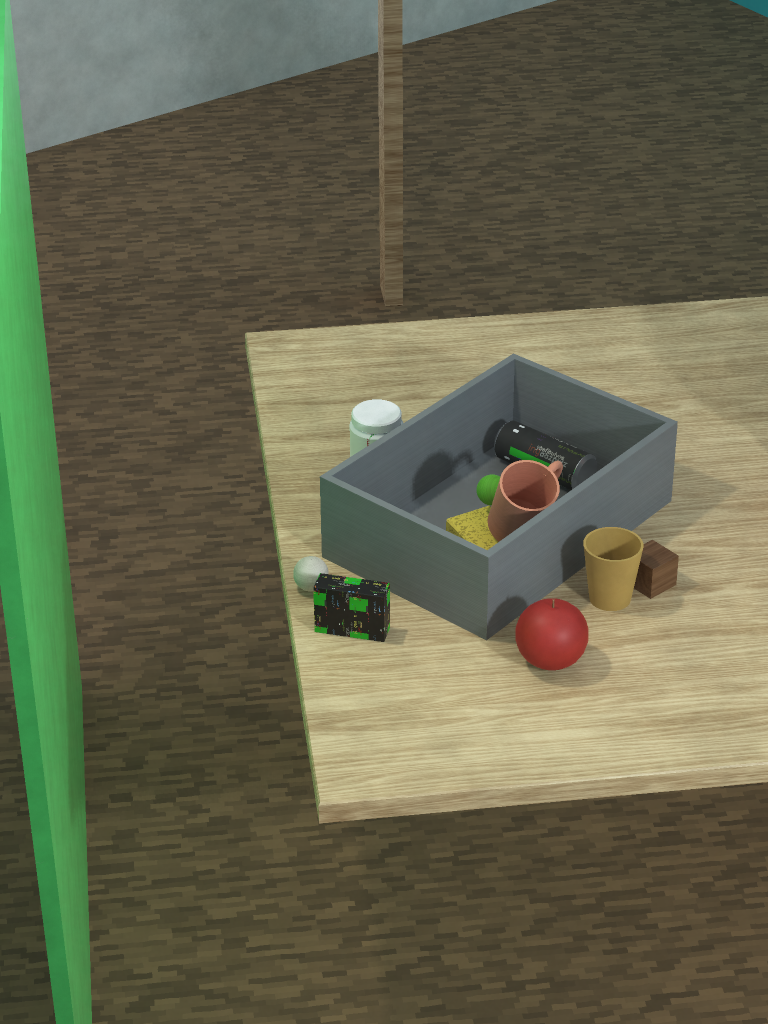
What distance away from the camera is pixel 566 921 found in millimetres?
3158

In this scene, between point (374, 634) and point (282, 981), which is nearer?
point (374, 634)

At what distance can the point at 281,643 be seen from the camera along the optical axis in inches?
144.93

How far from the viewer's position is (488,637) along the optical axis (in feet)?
8.72

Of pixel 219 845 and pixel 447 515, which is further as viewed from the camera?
pixel 219 845

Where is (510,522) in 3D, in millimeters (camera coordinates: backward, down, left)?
(-2713, 13, -152)

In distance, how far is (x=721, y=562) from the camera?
2.78 metres

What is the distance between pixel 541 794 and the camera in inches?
96.73

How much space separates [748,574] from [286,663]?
1077 mm

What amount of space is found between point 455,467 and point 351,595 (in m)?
0.37

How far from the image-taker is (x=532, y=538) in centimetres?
265.0

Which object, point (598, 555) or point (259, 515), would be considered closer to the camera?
point (598, 555)

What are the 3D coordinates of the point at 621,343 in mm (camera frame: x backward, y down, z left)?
(-3221, -240, -338)

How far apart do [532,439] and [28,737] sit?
88.3 centimetres

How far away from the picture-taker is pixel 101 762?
344.2 cm

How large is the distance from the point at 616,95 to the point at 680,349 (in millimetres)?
2364

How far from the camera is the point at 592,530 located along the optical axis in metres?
2.76
